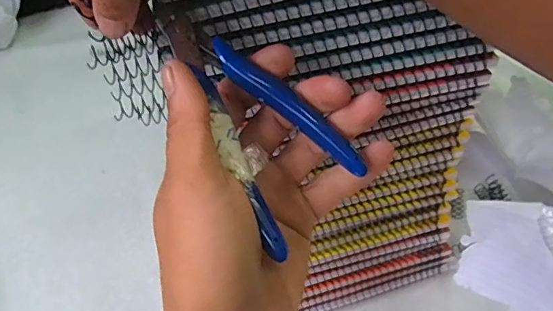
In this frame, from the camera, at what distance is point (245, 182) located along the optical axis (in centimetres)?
19.1

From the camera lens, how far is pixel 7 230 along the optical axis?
0.54 metres

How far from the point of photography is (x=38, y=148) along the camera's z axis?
620 mm

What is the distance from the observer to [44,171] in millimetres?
593

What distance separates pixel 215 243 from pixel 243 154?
1.72 inches

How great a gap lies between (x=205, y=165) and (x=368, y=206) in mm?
222

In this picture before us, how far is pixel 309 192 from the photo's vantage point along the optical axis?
8.89 inches

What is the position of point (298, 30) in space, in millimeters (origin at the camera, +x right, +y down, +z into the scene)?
(12, -67, 253)

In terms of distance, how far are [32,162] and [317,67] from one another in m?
0.48

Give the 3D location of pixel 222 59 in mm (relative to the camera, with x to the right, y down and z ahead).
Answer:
(-24, -44, 213)

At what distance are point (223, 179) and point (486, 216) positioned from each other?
299mm

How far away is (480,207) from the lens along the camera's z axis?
0.40m

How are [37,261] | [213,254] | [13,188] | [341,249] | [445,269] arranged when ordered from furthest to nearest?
1. [13,188]
2. [37,261]
3. [445,269]
4. [341,249]
5. [213,254]

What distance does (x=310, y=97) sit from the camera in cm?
21.5

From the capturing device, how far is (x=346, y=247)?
1.305 feet

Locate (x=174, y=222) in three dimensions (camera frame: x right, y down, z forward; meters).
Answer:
(-0.037, 0.025, 0.171)

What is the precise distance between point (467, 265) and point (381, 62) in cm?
23.6

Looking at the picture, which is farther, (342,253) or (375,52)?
(342,253)

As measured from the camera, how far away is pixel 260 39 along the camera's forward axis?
25.1 cm

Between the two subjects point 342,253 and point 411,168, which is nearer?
point 411,168

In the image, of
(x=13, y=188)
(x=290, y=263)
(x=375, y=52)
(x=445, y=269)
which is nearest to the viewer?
(x=290, y=263)

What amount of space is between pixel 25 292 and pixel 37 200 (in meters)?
0.13
